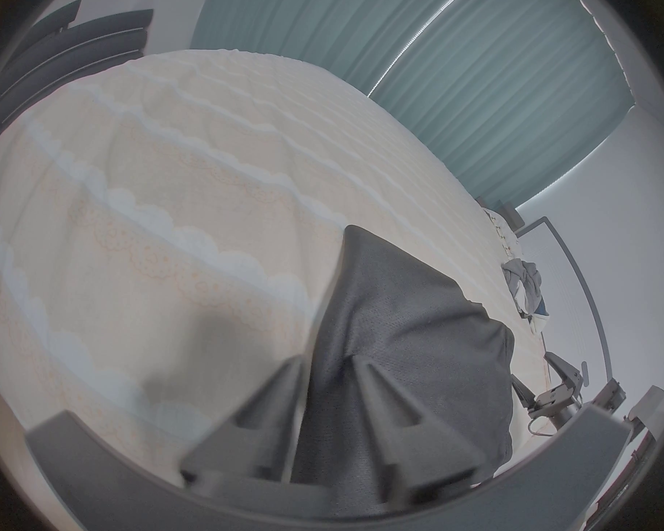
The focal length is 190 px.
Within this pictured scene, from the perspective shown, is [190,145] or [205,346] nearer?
[205,346]

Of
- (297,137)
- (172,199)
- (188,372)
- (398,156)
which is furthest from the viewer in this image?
(398,156)

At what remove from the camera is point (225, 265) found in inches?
3.35

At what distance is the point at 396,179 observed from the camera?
11.39 inches

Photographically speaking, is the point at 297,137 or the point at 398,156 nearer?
the point at 297,137

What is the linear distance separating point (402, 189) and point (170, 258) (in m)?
0.31

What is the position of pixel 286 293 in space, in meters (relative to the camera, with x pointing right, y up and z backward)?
(-0.024, -0.015, -0.097)

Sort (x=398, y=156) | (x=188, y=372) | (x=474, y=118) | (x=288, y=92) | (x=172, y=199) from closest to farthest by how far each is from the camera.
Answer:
(x=188, y=372)
(x=172, y=199)
(x=288, y=92)
(x=398, y=156)
(x=474, y=118)

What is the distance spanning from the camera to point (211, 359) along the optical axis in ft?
0.21

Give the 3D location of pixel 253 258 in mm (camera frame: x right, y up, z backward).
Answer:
(-42, 3, -95)

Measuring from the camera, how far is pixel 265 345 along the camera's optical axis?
0.08 meters

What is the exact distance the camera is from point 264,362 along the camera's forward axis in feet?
0.25

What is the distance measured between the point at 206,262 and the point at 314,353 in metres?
0.07

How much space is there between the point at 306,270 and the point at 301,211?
0.156ft

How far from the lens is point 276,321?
8.7 cm

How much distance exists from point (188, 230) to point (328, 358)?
10.2 cm

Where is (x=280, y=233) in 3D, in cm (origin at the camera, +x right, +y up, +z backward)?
(-3.1, 1.9, -11.2)

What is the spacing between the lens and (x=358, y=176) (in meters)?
0.21

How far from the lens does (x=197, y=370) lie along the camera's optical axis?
6.0 centimetres

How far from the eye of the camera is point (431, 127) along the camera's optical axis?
1.12 meters

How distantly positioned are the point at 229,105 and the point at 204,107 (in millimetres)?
33

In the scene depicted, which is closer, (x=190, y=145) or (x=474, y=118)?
(x=190, y=145)

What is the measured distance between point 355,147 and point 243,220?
23.9 centimetres
